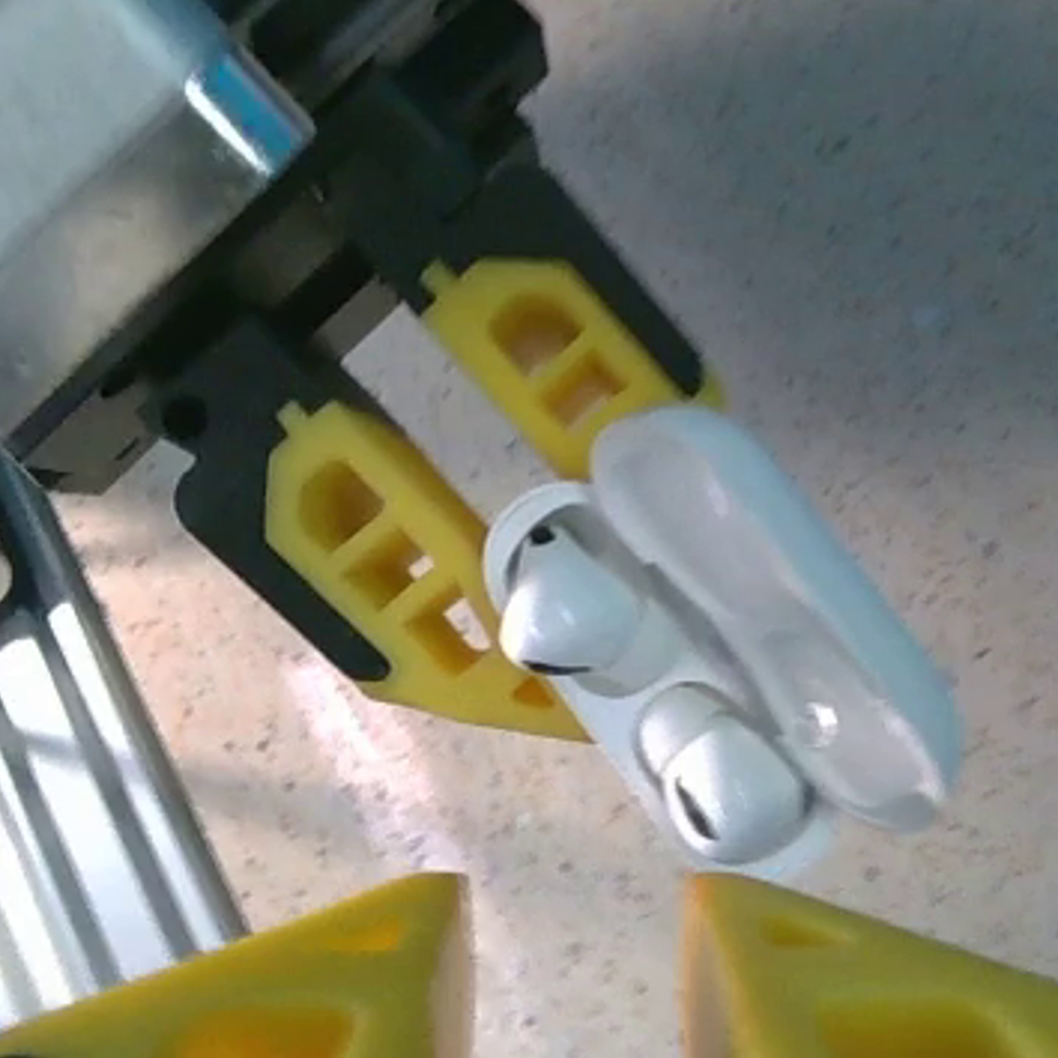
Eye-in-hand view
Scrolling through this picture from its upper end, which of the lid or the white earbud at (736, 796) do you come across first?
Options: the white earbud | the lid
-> the lid
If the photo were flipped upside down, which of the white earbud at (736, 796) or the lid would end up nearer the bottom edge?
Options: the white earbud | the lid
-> the lid
